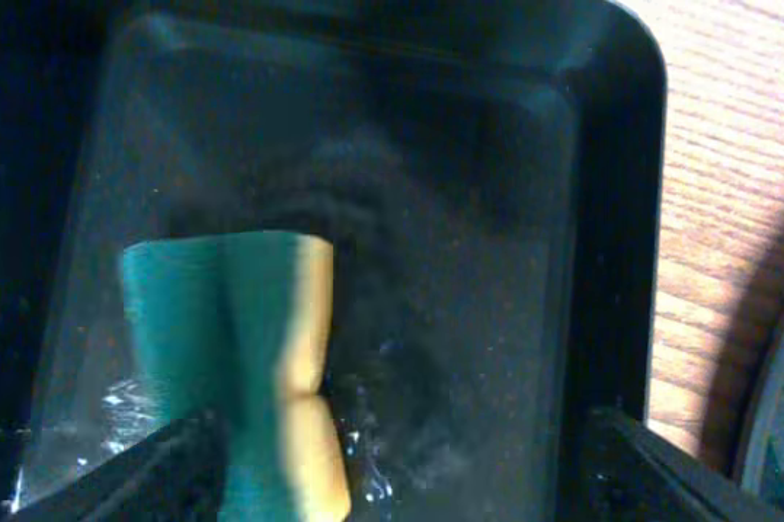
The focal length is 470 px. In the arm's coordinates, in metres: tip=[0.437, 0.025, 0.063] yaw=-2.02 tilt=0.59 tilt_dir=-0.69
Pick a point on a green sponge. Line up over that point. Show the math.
Green sponge: pixel (230, 291)
Spot straight below the gripper: (371, 383)
Offset right in the picture ≈ -0.039 m
Offset up in the picture ≈ 0.029 m
Picture right, in the arm's axes = (cos(yaw), sin(yaw)) = (cos(-2.02), sin(-2.02)) = (-0.434, -0.901)
Picture up, in the arm's axes = (-sin(yaw), cos(yaw)) = (0.901, -0.434)
Move = offset right × picture right + offset up × picture up = -0.039 × (-0.434, -0.901) + 0.029 × (0.901, -0.434) = (0.043, 0.023) m
New position = tip + move = (0.437, 0.025) + (0.043, 0.023) = (0.480, 0.048) m
Length of the move = √(0.043² + 0.023²) = 0.049 m
Lined up already (within 0.02 m)? 0.049 ≥ 0.02, so no
